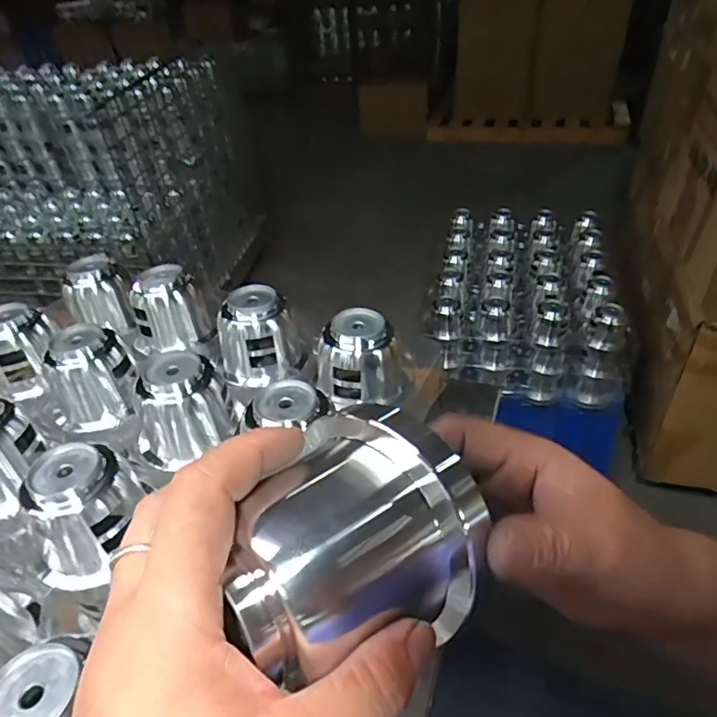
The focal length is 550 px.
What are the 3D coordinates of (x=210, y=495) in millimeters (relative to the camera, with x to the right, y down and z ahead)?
(-40, 37, 149)

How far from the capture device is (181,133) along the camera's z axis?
2.093m

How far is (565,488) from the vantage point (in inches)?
8.34

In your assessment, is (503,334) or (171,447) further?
(503,334)

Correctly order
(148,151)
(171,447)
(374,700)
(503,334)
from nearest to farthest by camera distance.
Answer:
(374,700) < (171,447) < (503,334) < (148,151)

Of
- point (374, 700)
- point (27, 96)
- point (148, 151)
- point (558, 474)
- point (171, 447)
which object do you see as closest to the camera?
point (374, 700)

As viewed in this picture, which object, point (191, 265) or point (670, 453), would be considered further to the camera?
point (191, 265)

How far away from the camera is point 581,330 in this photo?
4.198 feet

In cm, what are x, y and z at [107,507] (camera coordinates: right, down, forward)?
(-16.7, 9.9, 36.5)

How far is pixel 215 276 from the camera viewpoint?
233.4 centimetres

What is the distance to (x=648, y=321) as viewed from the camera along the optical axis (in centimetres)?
141.9

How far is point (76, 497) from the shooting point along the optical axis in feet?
1.154

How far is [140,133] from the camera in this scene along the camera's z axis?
78.38 inches

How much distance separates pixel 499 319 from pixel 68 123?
6.515ft

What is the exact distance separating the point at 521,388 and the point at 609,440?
26.5 centimetres

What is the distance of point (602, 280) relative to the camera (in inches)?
51.37

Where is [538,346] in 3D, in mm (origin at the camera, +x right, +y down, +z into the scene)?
(404, -28, 1232)

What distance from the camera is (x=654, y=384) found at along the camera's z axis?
1.450 metres

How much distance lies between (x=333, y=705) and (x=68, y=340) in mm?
438

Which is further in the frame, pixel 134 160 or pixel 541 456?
pixel 134 160

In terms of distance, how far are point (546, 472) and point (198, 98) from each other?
249.4cm

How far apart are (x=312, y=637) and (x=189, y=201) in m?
2.228

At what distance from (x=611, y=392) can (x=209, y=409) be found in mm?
1049
